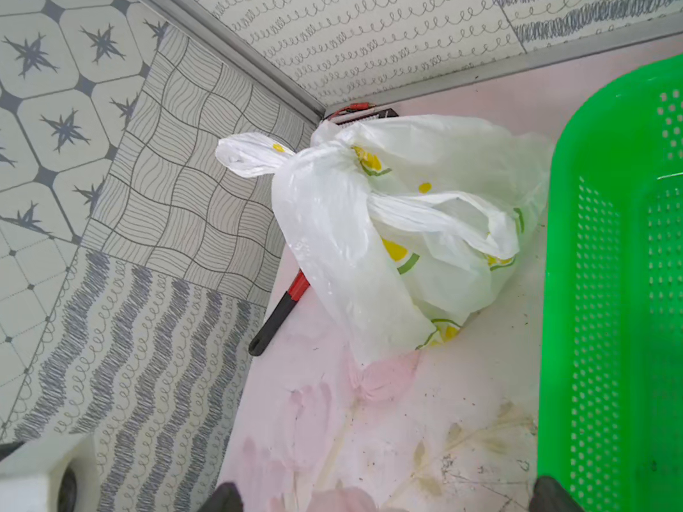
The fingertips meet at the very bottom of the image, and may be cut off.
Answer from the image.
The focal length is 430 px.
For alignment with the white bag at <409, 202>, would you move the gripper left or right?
right

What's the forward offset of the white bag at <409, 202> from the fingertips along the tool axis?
228 millimeters

